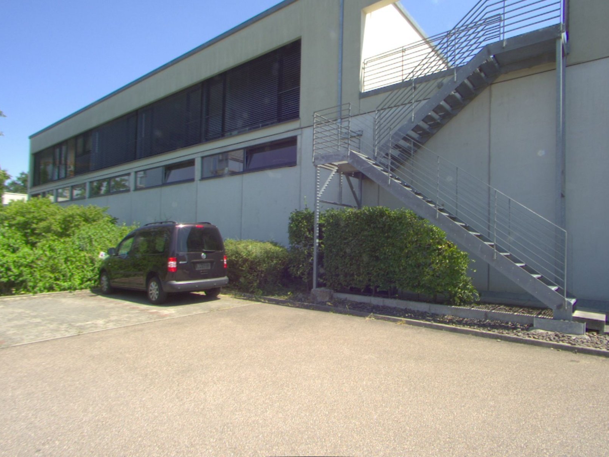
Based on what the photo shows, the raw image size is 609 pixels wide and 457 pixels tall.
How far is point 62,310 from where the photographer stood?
25.2ft

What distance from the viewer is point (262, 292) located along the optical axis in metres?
9.37

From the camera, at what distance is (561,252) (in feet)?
22.4

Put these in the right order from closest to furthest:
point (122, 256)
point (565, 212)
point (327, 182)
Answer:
point (565, 212)
point (122, 256)
point (327, 182)

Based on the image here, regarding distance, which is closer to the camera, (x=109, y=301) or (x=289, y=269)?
(x=109, y=301)

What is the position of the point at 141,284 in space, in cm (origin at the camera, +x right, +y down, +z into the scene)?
(-400, 132, 921)

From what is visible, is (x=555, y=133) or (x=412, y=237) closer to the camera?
(x=412, y=237)

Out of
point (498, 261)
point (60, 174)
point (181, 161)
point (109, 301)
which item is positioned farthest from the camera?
point (60, 174)

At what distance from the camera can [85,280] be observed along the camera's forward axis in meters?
10.8

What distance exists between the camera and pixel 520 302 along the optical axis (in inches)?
306

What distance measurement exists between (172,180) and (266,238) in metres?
10.5

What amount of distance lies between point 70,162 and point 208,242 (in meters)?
22.0

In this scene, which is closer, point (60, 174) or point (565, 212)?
point (565, 212)

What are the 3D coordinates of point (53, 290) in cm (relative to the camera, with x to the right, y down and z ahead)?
(-694, 165, 1044)

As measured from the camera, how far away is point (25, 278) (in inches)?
388

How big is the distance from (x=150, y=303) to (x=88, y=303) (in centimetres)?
141

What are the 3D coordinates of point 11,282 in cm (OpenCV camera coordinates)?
(-753, 133, 969)

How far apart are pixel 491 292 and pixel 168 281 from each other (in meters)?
7.28

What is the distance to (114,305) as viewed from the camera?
8.37 meters

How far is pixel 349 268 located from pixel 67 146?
86.0ft

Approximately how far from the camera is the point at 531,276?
6.03 meters

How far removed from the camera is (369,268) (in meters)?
7.95

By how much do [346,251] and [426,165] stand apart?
3.28m
